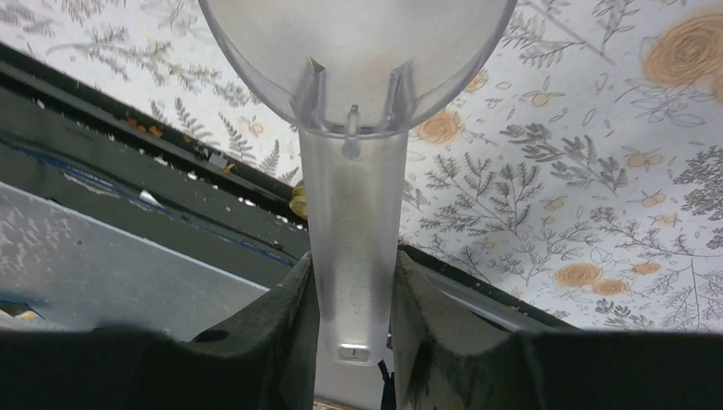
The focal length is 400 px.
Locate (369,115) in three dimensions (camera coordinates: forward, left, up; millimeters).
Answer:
(80, -2, 18)

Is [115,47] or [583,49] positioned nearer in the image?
[583,49]

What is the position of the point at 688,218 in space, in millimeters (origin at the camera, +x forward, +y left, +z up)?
(312, -254, -11)

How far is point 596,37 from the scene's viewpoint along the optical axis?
0.717ft

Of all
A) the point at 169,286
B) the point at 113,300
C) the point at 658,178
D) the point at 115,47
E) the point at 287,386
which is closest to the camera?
the point at 287,386

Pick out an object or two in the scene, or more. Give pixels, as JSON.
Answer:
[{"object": "clear scoop", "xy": [354, 35]}]

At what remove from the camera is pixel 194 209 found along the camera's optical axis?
0.360m

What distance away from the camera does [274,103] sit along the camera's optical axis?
0.081 metres

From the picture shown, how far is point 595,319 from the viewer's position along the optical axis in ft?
1.428

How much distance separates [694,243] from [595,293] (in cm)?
9.9

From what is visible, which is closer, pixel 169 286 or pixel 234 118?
pixel 234 118

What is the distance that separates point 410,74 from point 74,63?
0.918 ft

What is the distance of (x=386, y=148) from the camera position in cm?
8.6

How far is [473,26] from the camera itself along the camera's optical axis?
7.2 centimetres

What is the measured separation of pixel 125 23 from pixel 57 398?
0.268 m

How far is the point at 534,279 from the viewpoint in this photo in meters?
0.391

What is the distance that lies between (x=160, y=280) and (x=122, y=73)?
0.272 m

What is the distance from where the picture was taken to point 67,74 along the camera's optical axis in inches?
10.52
